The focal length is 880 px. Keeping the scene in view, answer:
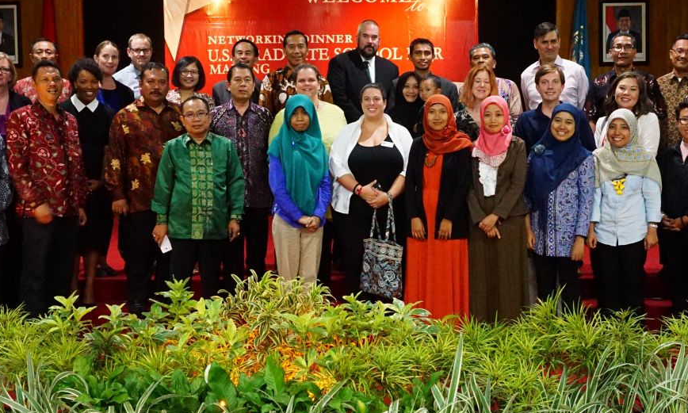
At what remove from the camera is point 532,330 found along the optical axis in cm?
360

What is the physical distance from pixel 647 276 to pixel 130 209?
3003 mm

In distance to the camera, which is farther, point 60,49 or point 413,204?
point 60,49

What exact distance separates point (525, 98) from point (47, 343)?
330cm

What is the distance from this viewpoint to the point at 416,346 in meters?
3.33

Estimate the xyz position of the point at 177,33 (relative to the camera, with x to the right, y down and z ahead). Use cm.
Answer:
(-171, -178, 913)

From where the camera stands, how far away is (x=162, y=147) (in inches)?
185

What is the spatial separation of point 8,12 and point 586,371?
23.4 ft

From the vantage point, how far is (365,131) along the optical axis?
4.68m

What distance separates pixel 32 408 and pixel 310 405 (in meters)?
1.04

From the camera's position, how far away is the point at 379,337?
350 centimetres

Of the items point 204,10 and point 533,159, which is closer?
point 533,159

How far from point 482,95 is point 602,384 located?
1851mm

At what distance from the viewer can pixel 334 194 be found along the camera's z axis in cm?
469

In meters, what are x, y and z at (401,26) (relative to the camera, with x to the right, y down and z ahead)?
(0.60, -1.85, 9.06)

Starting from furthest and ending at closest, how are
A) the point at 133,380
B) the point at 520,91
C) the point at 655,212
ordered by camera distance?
the point at 520,91 → the point at 655,212 → the point at 133,380

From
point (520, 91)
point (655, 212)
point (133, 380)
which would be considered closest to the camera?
point (133, 380)

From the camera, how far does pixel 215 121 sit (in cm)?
485

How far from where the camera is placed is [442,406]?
121 inches

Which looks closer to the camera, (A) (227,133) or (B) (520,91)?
(A) (227,133)

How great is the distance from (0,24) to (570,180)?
20.9ft

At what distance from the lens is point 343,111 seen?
5.37 metres

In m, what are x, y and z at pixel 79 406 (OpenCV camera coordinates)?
(-0.93, 0.71, 3.15)
